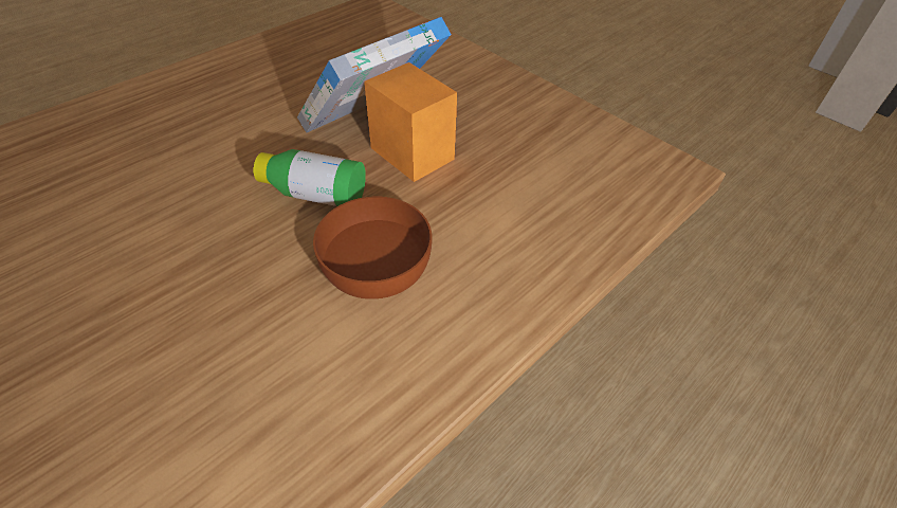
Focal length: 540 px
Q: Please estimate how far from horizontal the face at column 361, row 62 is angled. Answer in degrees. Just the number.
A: 40
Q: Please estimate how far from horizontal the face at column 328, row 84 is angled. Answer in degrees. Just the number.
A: 90
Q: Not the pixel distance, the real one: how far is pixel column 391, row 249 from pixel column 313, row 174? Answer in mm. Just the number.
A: 104
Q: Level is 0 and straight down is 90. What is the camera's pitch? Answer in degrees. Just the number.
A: 49
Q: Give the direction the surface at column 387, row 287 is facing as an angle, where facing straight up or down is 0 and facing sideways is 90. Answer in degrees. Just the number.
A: 85
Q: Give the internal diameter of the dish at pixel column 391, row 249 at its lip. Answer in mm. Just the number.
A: 101
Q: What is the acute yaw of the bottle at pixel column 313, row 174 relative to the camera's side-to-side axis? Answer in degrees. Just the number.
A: 14
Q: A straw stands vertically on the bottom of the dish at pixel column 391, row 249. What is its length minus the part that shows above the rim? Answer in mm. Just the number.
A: 26
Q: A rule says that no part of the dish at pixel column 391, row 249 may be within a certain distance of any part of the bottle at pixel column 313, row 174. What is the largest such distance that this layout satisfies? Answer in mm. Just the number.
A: 6
